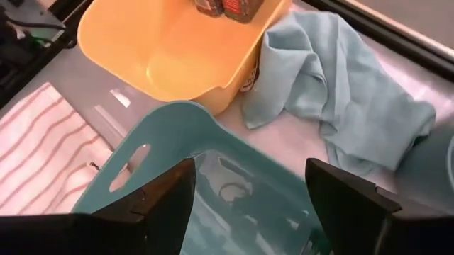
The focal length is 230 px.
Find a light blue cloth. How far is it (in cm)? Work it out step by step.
Location: (333, 106)
Edge pixels: (260, 57), (429, 130)
Apparent span = √((429 − 260)² + (130 − 57)²) = 184 px
Actual span ≈ 20.6 cm
Distance from the camera = focal length × actual span / apparent span = 230 × 20.6 / 184 = 25.8 cm
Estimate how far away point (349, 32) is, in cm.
30.1
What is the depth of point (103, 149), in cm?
33.5
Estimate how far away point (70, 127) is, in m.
0.355
